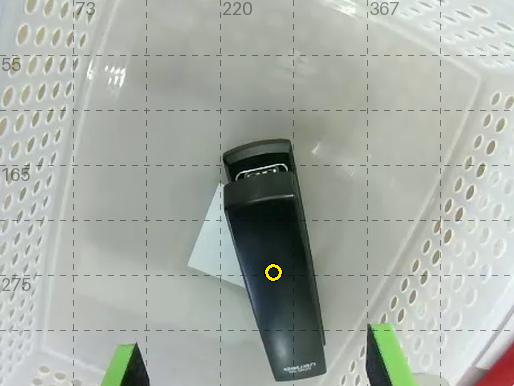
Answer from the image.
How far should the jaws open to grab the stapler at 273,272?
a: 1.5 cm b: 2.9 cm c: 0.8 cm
b

